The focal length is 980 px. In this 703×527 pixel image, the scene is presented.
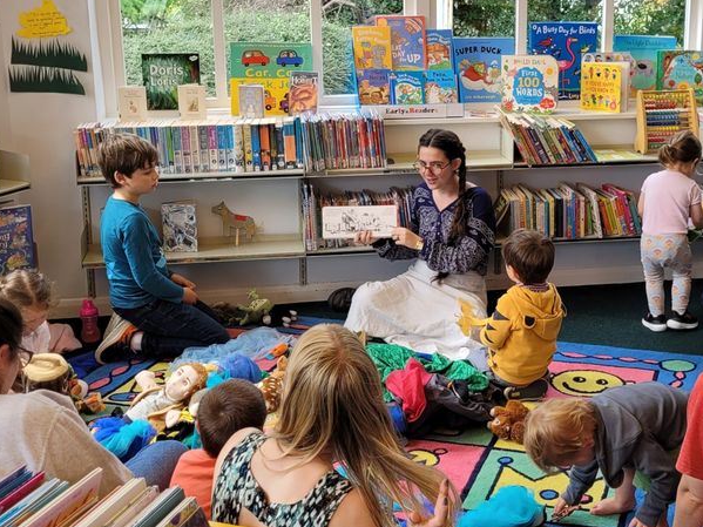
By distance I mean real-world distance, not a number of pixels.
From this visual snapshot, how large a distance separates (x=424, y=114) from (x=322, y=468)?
3.43 meters

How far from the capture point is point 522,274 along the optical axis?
3806 mm

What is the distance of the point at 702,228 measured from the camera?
4.73m

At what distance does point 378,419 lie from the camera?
6.52ft

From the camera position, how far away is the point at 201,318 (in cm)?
467

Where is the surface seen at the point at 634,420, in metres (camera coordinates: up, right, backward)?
(-0.44, 0.78, -2.67)

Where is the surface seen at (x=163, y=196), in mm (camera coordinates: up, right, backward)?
(350, -962, -5197)

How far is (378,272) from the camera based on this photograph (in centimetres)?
533

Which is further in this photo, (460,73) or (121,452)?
(460,73)

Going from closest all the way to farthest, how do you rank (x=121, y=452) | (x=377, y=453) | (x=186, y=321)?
1. (x=377, y=453)
2. (x=121, y=452)
3. (x=186, y=321)

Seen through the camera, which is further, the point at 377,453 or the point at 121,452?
the point at 121,452

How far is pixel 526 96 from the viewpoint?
5282 millimetres

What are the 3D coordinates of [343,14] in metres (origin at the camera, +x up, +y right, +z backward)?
(1.36, -0.04, -5.36)

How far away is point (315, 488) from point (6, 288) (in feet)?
6.71

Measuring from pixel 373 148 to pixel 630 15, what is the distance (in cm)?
178

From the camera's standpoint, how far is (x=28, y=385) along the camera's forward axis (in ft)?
12.2

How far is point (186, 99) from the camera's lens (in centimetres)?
511

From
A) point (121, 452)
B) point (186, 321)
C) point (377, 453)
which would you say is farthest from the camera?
point (186, 321)

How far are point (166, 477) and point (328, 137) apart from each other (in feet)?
8.27

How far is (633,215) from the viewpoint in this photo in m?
5.13

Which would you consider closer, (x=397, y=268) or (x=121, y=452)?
(x=121, y=452)

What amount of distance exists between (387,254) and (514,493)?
1.82 meters

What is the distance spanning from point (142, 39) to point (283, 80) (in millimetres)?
805
